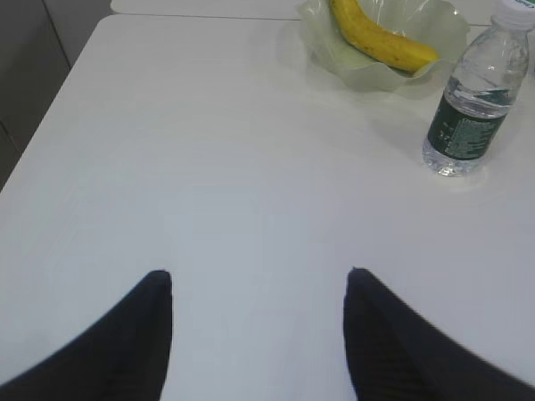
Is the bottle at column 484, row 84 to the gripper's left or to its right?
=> right
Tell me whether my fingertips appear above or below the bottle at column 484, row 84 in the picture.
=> below
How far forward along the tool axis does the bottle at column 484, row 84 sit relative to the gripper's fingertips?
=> 28.8 centimeters
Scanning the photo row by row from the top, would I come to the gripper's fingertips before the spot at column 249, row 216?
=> no
